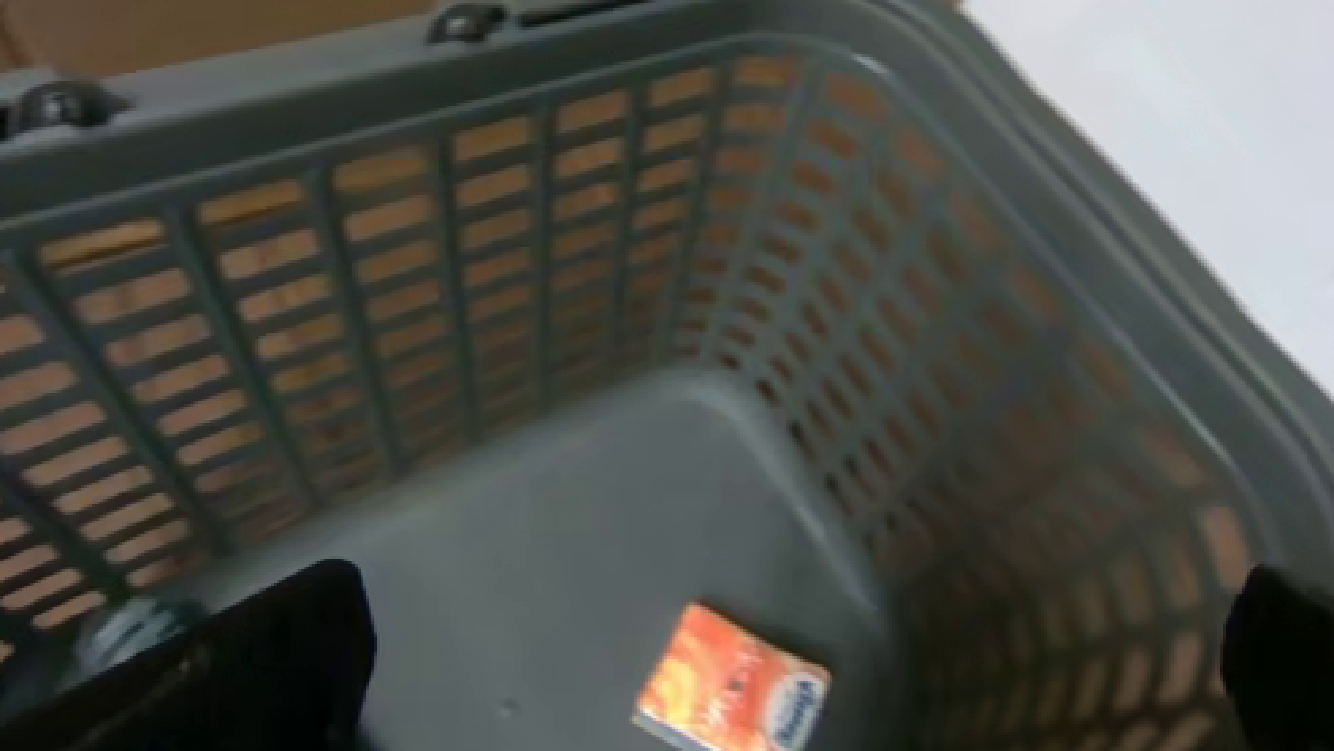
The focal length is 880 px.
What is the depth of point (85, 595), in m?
0.333
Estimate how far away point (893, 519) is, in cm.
42.8
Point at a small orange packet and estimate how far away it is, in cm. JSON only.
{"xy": [736, 695], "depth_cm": 38.8}
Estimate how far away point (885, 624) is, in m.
0.447
